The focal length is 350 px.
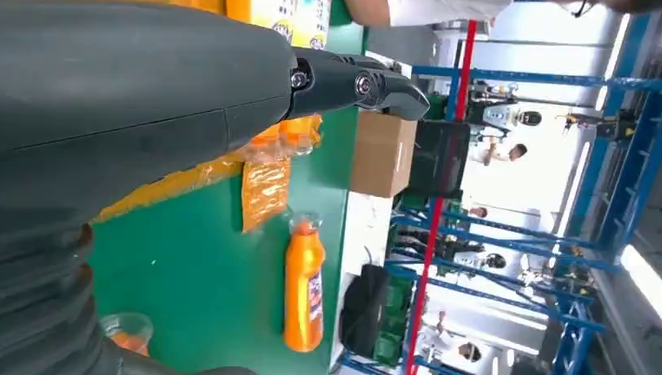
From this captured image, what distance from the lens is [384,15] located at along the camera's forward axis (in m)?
0.708

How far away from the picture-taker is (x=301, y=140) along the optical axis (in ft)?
1.784

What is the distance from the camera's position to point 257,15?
0.400 metres

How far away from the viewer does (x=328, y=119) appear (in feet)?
2.502
